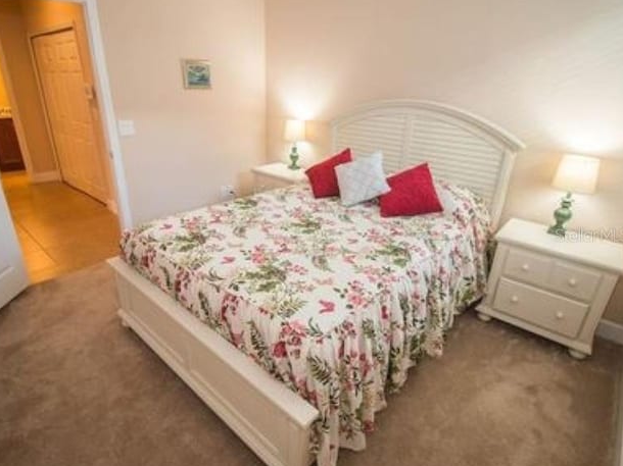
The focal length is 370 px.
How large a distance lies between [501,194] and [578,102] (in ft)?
2.32

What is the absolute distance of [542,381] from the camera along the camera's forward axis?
211 centimetres

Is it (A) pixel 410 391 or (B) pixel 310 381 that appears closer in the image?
(B) pixel 310 381

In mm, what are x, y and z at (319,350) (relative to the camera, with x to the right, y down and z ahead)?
(27, 425, 1324)

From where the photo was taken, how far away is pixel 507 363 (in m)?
2.23

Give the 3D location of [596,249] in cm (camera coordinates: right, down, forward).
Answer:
(172, 10, 223)

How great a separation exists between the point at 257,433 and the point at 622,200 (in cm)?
251

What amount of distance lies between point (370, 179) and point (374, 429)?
1.63 meters

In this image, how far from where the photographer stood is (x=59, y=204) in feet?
14.5

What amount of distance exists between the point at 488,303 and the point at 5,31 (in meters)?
6.16

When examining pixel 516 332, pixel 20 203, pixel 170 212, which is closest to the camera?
pixel 516 332

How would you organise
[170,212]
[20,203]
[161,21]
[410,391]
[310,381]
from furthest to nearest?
[20,203] → [170,212] → [161,21] → [410,391] → [310,381]

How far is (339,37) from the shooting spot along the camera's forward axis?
3291 mm

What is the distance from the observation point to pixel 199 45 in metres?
3.39

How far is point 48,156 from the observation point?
5230mm

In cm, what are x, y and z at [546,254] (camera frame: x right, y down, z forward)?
(141, 13, 222)

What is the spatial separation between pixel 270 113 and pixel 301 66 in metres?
0.69

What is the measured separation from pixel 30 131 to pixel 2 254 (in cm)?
344

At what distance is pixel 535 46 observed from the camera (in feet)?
7.84

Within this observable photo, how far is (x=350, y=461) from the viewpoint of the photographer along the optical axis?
5.30ft

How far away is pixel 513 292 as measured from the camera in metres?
2.41

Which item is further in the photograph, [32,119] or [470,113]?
[32,119]
